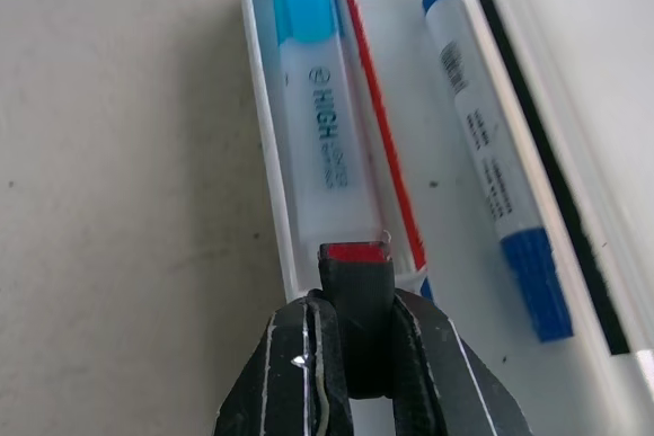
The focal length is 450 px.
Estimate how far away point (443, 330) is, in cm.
7.5
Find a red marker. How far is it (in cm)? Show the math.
Location: (355, 285)
Edge pixels: (353, 242), (370, 396)
Size in the image = √((370 − 353)² + (396 − 242)²) = 155 px
True size ≈ 3.1 cm
Distance = focal length × true size ÷ size in the image = 450 × 3.1 ÷ 155 = 9.0 cm
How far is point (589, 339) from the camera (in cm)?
12.2
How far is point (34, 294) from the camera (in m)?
0.139
